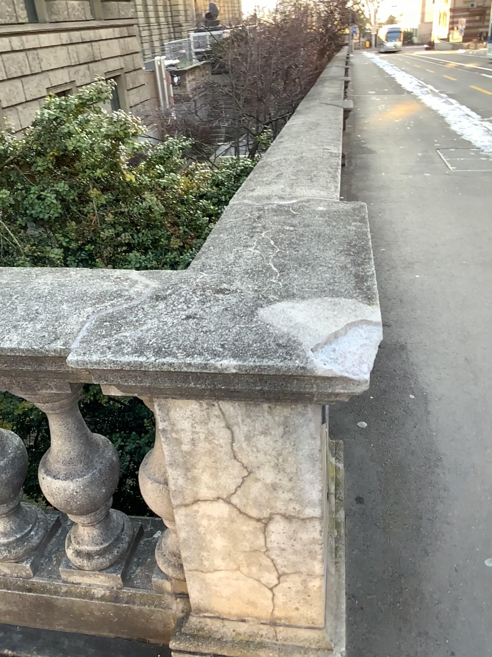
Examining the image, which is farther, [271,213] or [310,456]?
[271,213]

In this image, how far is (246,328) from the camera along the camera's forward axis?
959mm

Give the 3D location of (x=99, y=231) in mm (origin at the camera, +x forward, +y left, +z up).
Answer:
(2723, 728, 454)

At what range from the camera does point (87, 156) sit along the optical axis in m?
2.49

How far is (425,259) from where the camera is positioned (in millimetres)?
4082

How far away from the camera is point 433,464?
2.13m

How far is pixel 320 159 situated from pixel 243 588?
1596mm

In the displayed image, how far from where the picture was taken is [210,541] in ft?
4.24

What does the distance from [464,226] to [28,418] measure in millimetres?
3852

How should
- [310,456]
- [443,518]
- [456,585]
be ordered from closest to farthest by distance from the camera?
[310,456] < [456,585] < [443,518]

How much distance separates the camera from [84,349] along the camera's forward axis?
3.15 ft

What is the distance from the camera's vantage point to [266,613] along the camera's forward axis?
1374 mm

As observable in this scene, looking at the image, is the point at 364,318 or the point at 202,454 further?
the point at 202,454

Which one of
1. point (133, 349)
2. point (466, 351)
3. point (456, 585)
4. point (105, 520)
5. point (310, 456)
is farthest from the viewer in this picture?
point (466, 351)

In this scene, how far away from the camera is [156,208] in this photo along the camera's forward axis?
2.69 m

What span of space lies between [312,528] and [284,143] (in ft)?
6.30

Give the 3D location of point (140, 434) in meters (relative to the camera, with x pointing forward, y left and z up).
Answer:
(2.23, 0.43, -0.46)

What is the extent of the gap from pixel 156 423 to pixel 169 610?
676mm

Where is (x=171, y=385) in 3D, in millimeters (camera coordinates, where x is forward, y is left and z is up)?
(991, 134, -116)

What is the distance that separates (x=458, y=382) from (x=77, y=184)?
6.92 ft

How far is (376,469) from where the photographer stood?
212cm

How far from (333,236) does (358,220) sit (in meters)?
0.13
